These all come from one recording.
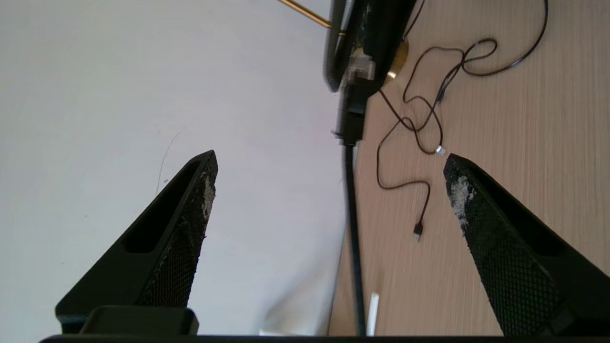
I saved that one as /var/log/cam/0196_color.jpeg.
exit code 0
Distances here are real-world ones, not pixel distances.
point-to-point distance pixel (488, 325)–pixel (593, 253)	0.14 m
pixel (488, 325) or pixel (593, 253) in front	pixel (593, 253)
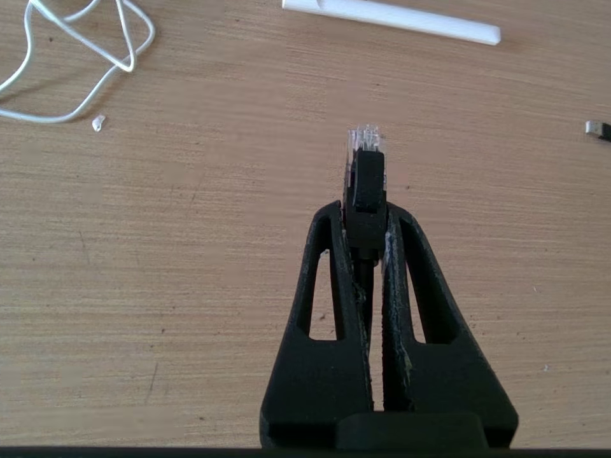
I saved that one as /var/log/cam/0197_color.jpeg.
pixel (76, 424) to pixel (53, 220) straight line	0.11 m
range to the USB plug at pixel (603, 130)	0.33 m
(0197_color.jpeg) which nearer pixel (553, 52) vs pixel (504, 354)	pixel (504, 354)
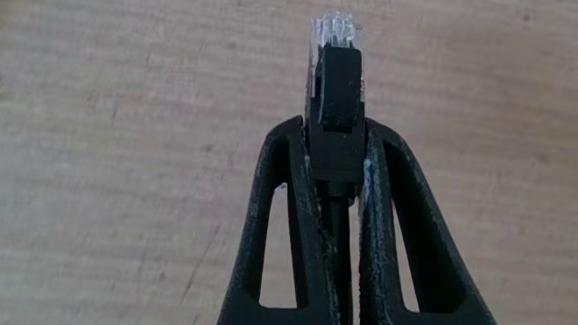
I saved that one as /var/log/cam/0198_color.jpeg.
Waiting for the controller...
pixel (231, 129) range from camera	0.15 m
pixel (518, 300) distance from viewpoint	0.16 m
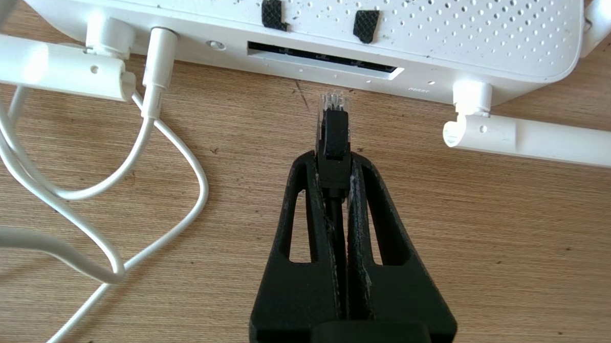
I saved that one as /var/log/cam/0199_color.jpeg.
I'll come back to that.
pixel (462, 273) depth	0.14 m
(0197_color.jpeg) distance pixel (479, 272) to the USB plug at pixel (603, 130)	0.17 m
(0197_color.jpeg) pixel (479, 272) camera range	0.29 m
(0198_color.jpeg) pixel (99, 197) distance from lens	0.14 m
